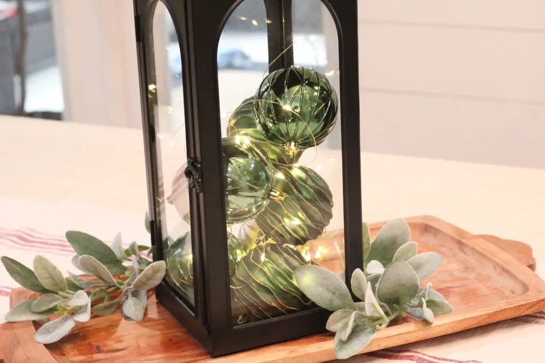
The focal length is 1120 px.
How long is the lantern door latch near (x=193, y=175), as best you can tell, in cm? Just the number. 3.3
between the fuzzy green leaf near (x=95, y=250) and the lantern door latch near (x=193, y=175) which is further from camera fuzzy green leaf
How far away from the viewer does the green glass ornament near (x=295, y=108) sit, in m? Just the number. 1.074
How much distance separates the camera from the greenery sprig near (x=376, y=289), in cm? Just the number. 111.5
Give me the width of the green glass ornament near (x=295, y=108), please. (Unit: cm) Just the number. 8.0
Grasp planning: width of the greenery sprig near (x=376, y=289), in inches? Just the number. 5.2
